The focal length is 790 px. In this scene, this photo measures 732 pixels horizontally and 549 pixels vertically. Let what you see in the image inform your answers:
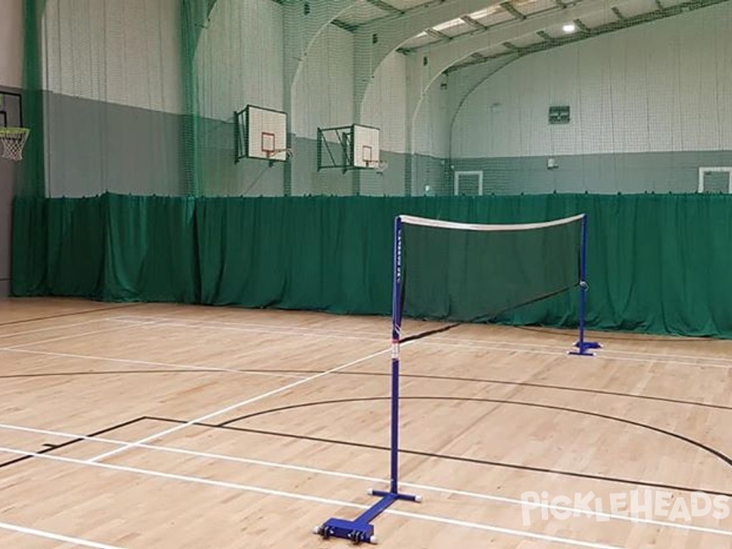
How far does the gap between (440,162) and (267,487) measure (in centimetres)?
1967

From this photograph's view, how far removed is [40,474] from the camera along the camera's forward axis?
4.58 metres

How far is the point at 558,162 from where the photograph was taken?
2349cm

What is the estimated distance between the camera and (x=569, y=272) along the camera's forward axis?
408 inches

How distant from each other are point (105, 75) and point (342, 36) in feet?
20.8

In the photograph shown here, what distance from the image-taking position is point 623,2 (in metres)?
19.2

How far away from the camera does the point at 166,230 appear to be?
14216 millimetres

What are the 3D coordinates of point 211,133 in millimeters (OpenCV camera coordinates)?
(-3300, -3013, 16892)

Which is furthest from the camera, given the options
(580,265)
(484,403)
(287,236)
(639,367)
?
(287,236)

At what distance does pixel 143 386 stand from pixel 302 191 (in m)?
12.7

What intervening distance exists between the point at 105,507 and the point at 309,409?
2.38 m

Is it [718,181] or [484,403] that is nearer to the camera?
[484,403]

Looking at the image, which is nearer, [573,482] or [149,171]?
[573,482]

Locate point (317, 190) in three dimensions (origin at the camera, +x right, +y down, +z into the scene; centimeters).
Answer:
(-122, -213, 2005)

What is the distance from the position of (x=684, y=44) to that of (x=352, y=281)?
13260mm

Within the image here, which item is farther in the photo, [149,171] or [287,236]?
[149,171]

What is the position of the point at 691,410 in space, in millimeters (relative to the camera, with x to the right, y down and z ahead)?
(2563, 1071, 6272)

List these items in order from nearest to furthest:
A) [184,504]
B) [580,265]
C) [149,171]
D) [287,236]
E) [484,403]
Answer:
[184,504] → [484,403] → [580,265] → [287,236] → [149,171]

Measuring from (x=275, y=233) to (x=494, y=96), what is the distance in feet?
39.8

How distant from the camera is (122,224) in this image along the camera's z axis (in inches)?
562

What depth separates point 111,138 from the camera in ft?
52.3

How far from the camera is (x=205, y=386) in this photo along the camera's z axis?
7132 mm

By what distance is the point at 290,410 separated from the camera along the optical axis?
20.3 ft
